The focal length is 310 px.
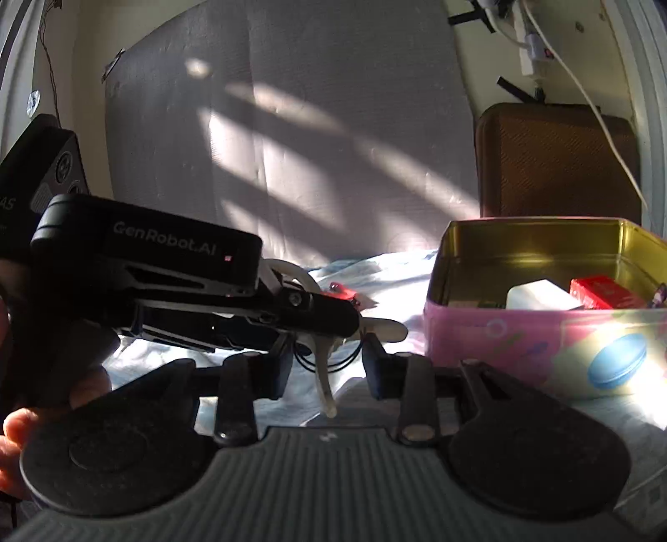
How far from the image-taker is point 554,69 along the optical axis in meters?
0.299

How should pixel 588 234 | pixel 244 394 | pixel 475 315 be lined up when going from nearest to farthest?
pixel 244 394
pixel 475 315
pixel 588 234

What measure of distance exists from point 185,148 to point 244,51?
20.1 cm

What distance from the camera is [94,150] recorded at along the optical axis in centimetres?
53.2

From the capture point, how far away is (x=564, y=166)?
1.146 ft

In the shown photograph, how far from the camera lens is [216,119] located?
44.5 cm

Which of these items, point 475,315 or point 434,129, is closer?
point 475,315

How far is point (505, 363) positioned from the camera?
0.511ft

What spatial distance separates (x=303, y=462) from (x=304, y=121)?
46.4 cm

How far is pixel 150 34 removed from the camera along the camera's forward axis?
0.398m

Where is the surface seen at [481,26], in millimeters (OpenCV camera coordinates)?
(237, -374, 316)

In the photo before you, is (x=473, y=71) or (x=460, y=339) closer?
(x=460, y=339)

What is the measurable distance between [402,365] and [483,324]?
0.293 ft

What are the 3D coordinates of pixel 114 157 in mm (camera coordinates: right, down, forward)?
(-470, -244, 522)

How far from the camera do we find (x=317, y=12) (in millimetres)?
350

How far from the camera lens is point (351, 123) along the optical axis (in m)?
0.424

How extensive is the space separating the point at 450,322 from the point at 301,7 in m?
0.490

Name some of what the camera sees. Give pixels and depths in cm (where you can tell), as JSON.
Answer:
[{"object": "grey backrest", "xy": [292, 146], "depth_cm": 44.8}, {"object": "white block", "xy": [542, 294]}, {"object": "red box", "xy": [605, 292]}, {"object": "open tin", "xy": [500, 329], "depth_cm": 15.2}, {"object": "slingshot", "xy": [323, 375]}]
